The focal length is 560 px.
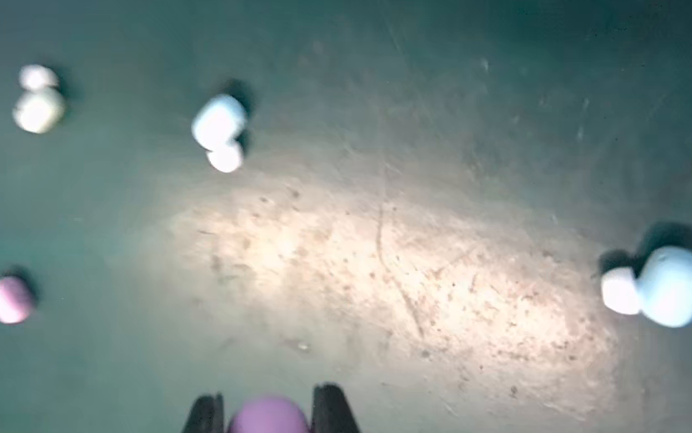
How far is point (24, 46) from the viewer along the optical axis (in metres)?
0.222

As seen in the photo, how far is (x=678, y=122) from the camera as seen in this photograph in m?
0.178

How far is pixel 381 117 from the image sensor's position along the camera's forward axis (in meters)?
0.196

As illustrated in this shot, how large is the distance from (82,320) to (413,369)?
0.496 feet

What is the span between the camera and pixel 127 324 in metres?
0.252

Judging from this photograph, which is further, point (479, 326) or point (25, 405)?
point (25, 405)

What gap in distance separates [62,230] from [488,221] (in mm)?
183

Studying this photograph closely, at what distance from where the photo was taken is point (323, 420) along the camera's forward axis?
9.9cm

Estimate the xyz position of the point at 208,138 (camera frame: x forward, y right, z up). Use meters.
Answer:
(0.202, -0.052, 0.027)

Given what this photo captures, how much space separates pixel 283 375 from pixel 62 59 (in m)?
0.155

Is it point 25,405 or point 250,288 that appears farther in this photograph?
point 25,405

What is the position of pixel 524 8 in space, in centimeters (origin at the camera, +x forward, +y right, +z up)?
(17.6, 5.4, 6.0)

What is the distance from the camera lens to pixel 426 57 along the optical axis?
0.187 metres

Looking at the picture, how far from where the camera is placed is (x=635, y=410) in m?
0.208

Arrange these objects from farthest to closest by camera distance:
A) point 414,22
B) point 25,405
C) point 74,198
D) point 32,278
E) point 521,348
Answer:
1. point 25,405
2. point 32,278
3. point 74,198
4. point 521,348
5. point 414,22

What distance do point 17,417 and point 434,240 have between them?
0.778ft

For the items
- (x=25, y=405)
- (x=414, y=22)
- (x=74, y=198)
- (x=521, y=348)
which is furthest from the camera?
(x=25, y=405)

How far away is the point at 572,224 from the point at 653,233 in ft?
0.069

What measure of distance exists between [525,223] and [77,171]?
0.594 feet

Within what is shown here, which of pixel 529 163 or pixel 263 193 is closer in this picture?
pixel 529 163

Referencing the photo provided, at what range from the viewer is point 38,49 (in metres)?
0.221

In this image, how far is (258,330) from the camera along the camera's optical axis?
235 mm

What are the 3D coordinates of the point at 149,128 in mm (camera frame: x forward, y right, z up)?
(220, -81, 34)
